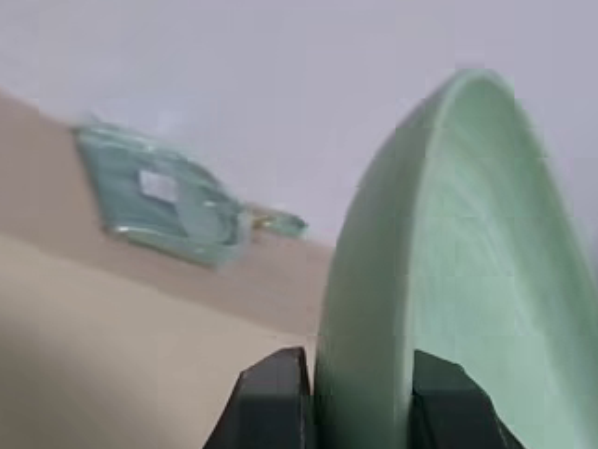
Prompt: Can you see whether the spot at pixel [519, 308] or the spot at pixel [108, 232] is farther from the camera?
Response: spot at pixel [108, 232]

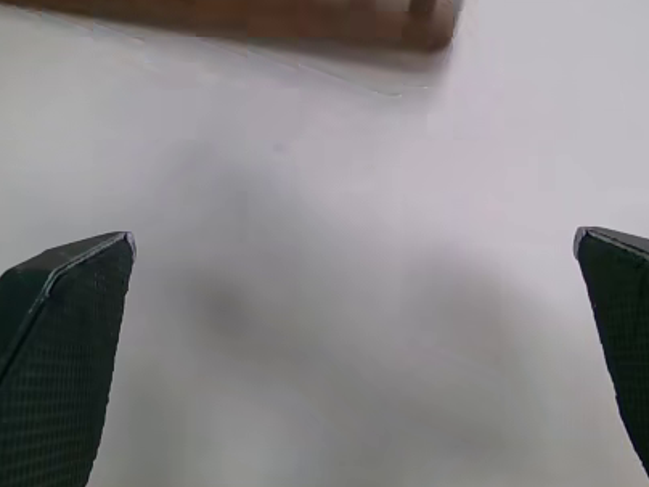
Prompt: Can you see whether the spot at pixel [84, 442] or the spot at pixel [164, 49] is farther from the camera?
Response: spot at pixel [164, 49]

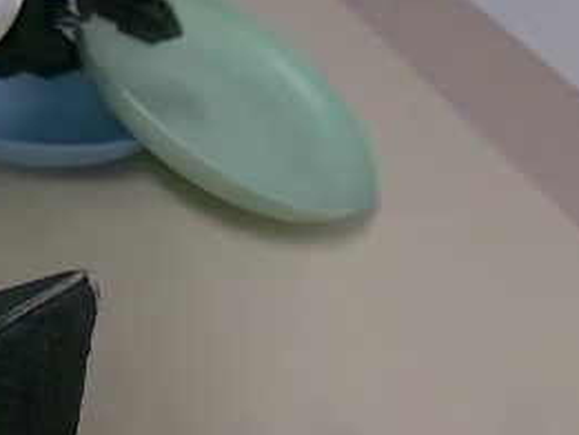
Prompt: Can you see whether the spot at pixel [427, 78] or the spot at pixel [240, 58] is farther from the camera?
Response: spot at pixel [427, 78]

